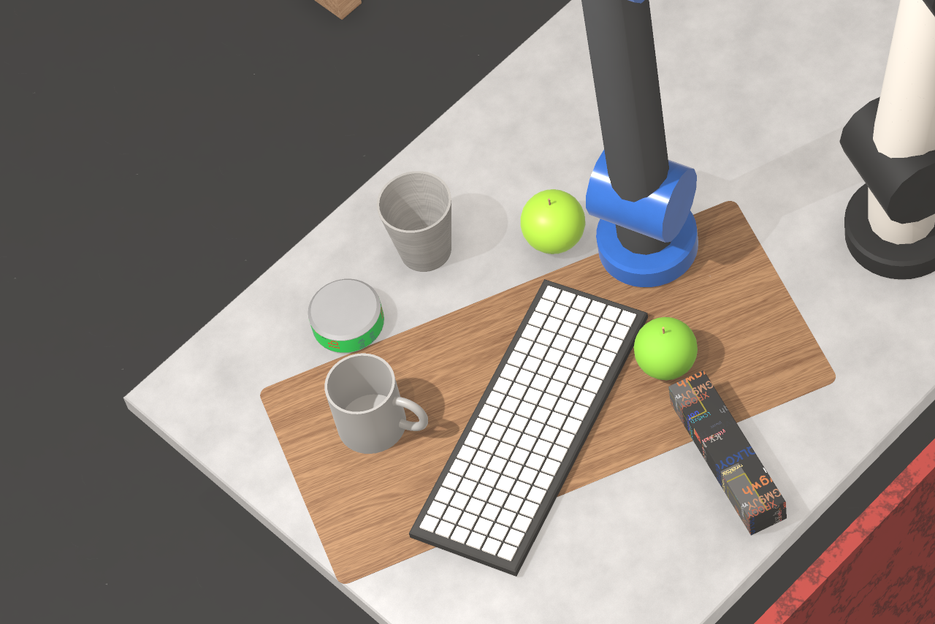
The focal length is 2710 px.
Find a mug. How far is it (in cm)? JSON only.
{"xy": [369, 404], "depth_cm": 307.6}
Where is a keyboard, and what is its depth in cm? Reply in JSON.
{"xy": [529, 427], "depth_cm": 301.7}
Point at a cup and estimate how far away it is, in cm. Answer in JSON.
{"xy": [418, 218], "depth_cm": 318.5}
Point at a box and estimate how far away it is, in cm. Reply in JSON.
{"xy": [727, 452], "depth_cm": 294.3}
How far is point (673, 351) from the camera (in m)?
2.999
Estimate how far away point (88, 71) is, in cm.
441.0
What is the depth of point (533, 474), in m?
2.984
